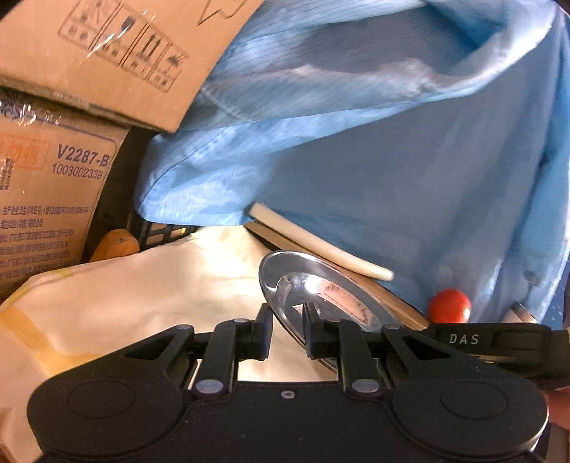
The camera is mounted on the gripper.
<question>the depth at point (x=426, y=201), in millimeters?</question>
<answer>360 mm</answer>
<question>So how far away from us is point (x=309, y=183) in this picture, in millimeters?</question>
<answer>359 mm</answer>
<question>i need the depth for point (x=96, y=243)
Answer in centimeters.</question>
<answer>21.2 cm</answer>
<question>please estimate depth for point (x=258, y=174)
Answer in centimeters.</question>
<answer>32.8 cm</answer>
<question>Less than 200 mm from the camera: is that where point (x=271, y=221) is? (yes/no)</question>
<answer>no</answer>
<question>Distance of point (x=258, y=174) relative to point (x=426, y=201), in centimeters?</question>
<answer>24.8 cm</answer>
